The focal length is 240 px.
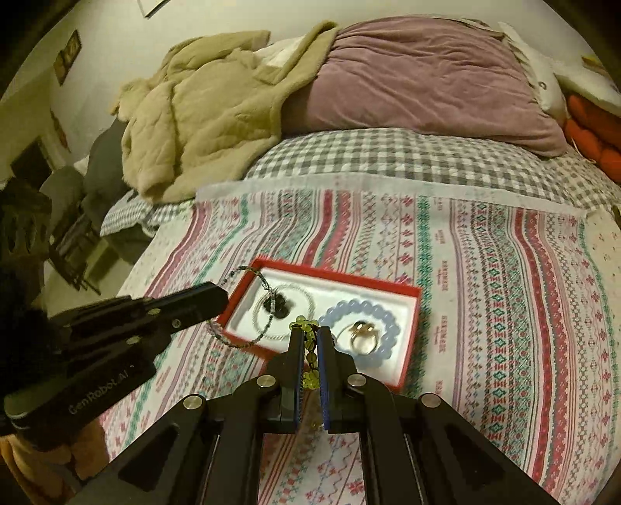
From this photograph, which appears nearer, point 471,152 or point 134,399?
point 134,399

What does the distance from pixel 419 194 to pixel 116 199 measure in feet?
4.017

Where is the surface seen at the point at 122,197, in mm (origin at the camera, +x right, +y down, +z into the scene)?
(-899, -360, 828)

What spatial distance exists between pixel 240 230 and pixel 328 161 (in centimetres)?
20.0

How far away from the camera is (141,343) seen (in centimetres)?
7.7

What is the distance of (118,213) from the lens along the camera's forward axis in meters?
0.728

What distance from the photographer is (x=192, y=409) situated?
61mm

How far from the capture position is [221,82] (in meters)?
0.559

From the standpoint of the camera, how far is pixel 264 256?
0.336 metres

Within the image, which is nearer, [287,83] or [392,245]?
[392,245]

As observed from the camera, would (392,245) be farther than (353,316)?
Yes

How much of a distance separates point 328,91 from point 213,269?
49.9 centimetres

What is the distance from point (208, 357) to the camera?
0.255 metres

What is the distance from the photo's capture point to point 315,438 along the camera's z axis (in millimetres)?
182

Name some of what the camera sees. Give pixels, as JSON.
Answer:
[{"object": "clear bead bracelet", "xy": [306, 295]}, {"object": "thin dark bead bracelet", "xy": [248, 273]}, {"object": "gold ring", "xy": [363, 336]}, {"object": "blue bead bracelet", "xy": [382, 314]}]

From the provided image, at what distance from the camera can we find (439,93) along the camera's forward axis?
0.388 metres

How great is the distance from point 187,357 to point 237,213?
0.917ft

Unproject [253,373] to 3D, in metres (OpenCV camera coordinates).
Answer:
(-0.062, 0.107, 0.236)
